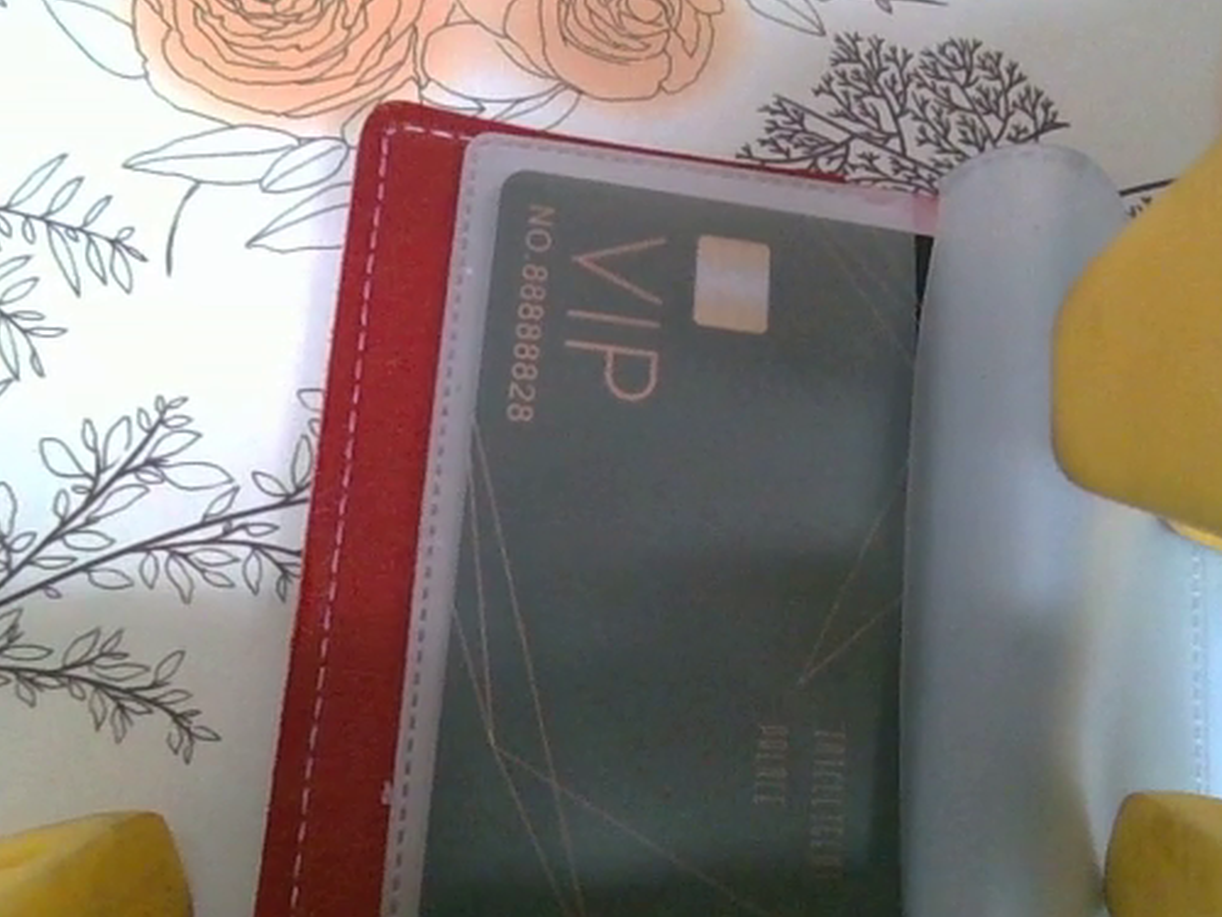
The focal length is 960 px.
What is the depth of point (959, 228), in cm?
10.8
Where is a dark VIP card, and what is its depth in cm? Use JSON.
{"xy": [665, 827], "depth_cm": 9.5}
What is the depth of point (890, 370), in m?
0.108
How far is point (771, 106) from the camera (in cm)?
12.3
